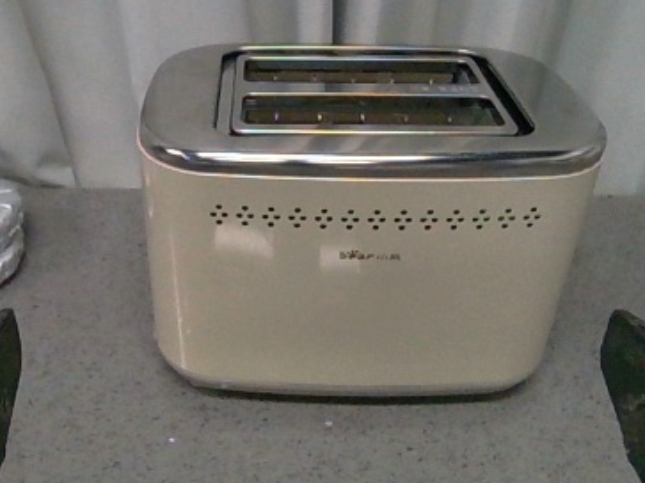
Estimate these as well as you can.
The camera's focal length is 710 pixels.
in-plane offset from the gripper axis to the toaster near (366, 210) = Right: 0.055 m, down: 0.124 m.
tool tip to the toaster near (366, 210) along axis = 0.220 m.
